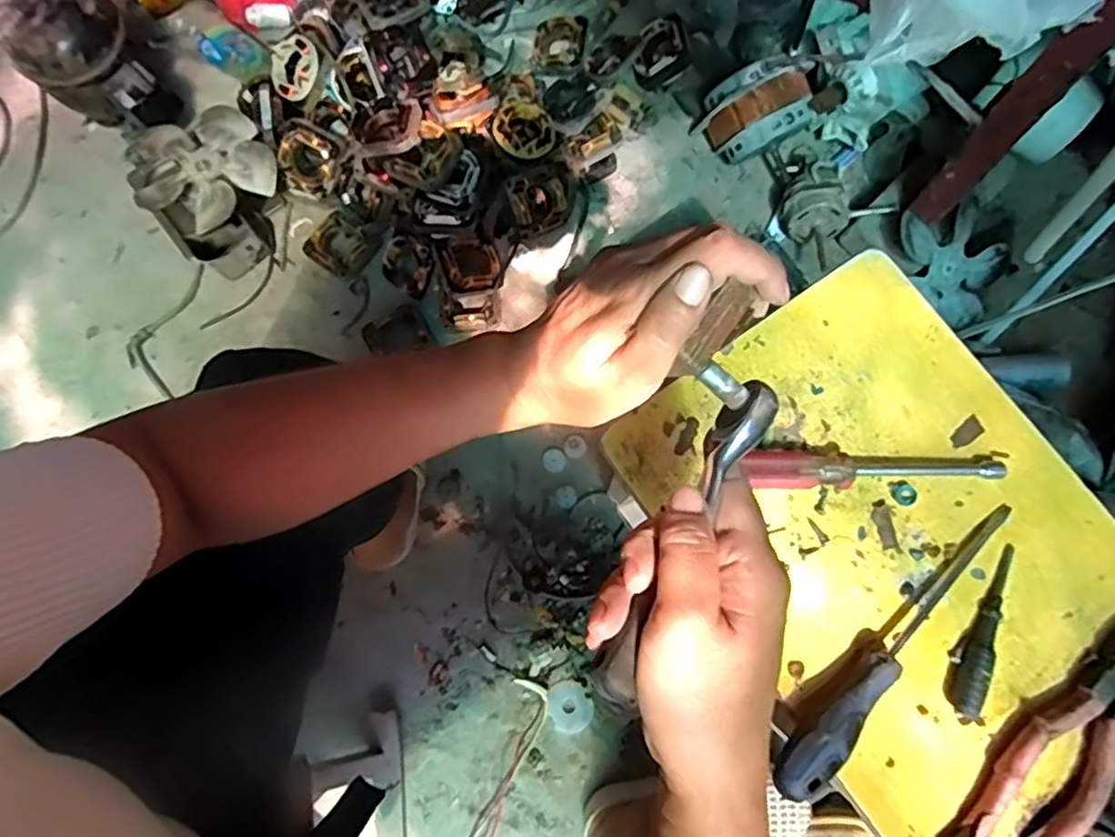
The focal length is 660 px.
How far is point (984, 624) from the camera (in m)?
0.39
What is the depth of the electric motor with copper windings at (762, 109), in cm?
89.4
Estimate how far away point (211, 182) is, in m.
0.88
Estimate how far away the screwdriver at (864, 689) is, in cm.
39.3
